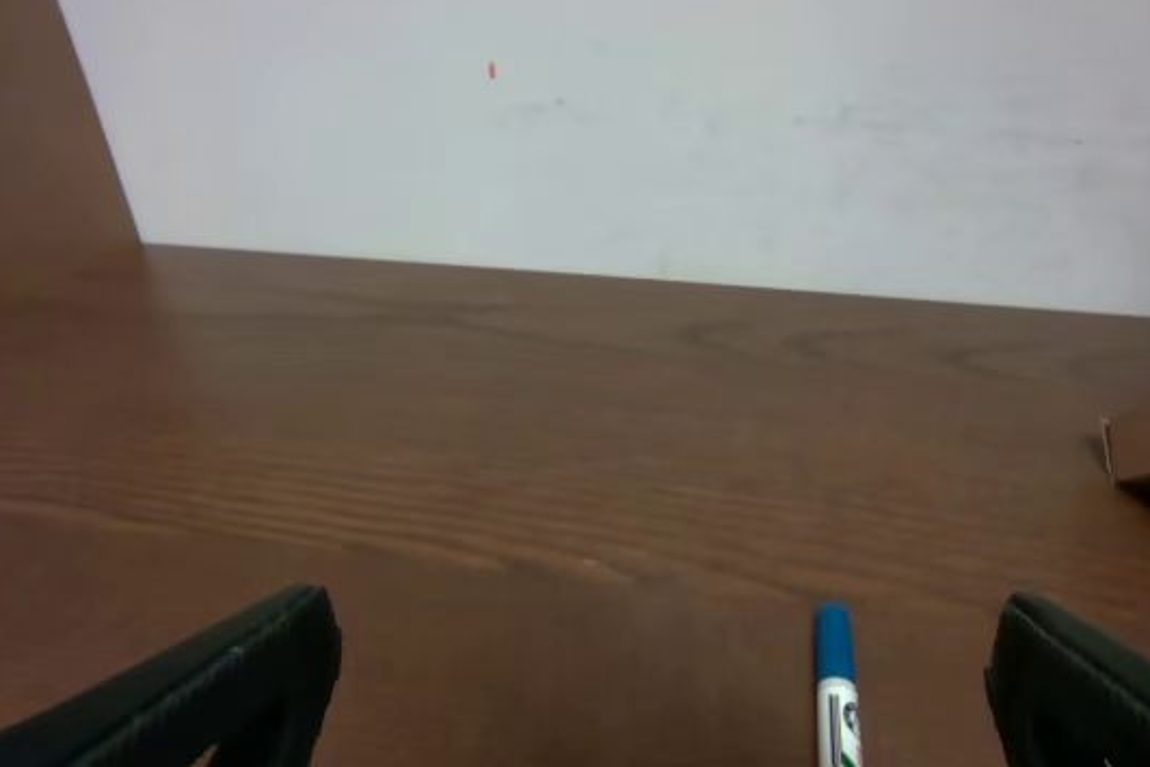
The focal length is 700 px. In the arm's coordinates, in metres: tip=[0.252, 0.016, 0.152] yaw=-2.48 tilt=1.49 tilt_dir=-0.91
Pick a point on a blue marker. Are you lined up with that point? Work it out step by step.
Blue marker: at (837, 698)
Going straight down, the gripper lands: below the image
Offset right in the image ≈ 0.073 m
Offset up in the image ≈ 0.097 m
Image right, in the arm's axes = (cos(yaw), sin(yaw)) = (cos(-2.48), sin(-2.48)) = (-0.789, -0.614)
Image up, in the arm's axes = (-sin(yaw), cos(yaw)) = (0.614, -0.789)
Move = offset right * image right + offset up * image up = 0.073 * (-0.789, -0.614) + 0.097 * (0.614, -0.789) = (0.002, -0.121) m
New position = tip + move = (0.252, 0.016) + (0.002, -0.121) = (0.254, -0.105) m
Distance to move = sqrt(0.002^2 + (-0.121)^2) = 0.121 m
Lined up (within 0.02 m)? 0.121 >= 0.02, so no
